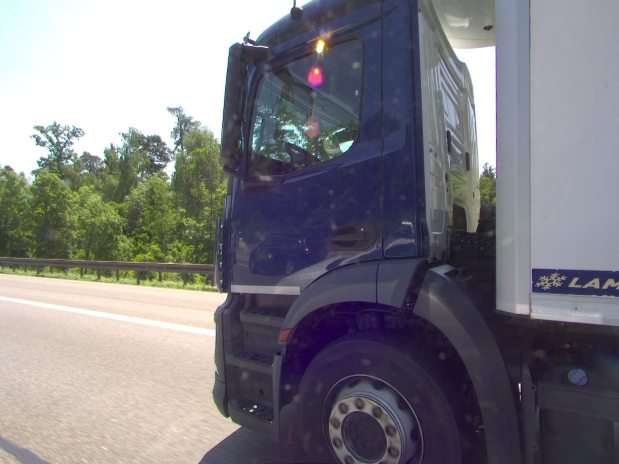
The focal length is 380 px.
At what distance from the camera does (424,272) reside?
6.03ft

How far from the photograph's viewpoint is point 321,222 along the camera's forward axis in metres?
2.25

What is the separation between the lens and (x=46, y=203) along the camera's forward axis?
38.6 metres

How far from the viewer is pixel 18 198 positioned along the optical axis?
47453mm

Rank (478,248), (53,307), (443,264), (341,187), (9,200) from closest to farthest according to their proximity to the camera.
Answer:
1. (443,264)
2. (341,187)
3. (478,248)
4. (53,307)
5. (9,200)

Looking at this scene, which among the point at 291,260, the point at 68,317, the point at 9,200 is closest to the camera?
the point at 291,260

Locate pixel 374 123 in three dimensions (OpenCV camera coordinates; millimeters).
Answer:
(375, -603, 2217)

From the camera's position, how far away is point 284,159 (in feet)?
8.31

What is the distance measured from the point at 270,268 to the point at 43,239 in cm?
5426

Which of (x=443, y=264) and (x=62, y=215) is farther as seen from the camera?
(x=62, y=215)

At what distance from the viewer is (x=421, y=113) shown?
6.45 ft

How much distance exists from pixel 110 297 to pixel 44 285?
473 cm

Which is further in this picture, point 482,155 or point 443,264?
point 482,155

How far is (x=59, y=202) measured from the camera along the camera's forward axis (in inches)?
1570

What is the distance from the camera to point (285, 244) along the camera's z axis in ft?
7.85

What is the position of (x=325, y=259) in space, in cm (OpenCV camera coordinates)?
(10, 16, 225)

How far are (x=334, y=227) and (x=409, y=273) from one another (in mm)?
529

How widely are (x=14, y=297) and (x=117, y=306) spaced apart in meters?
3.76

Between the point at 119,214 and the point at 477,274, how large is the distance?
35078 millimetres

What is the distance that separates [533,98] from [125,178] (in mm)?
50125

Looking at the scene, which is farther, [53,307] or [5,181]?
[5,181]

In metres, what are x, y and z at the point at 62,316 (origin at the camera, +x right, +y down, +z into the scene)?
(-4.98, 1.65, 7.52)

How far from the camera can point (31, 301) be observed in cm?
956
